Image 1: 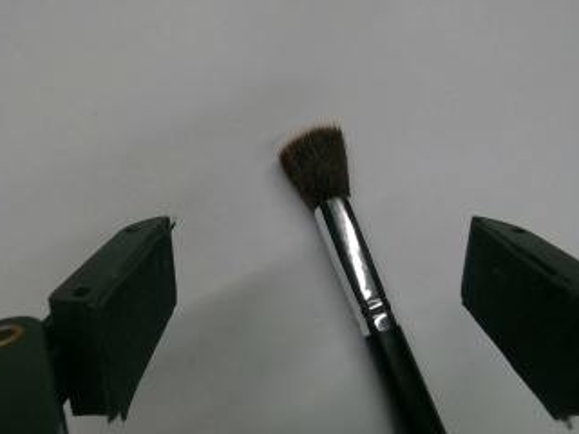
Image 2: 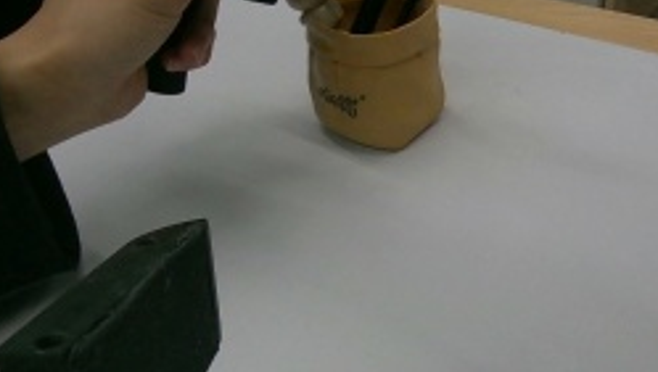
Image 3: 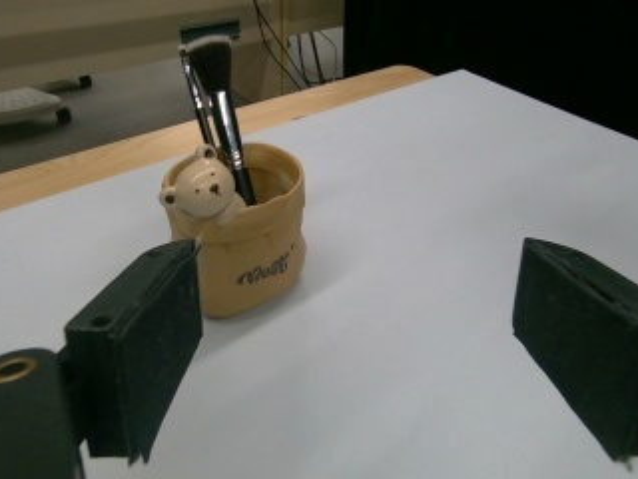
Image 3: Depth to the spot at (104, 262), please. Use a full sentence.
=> The image puts the spot at (104, 262) at a depth of 29.1 cm.
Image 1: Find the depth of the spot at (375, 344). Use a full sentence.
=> The spot at (375, 344) sits 12.3 cm from the camera.
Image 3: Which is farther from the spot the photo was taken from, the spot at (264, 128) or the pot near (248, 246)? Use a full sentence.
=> Measured from the camera, the farther of the spot at (264, 128) and the pot near (248, 246) is the spot at (264, 128).
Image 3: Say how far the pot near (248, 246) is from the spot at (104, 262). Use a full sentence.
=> The distance separating the pot near (248, 246) and the spot at (104, 262) is roughly 12.5 cm.
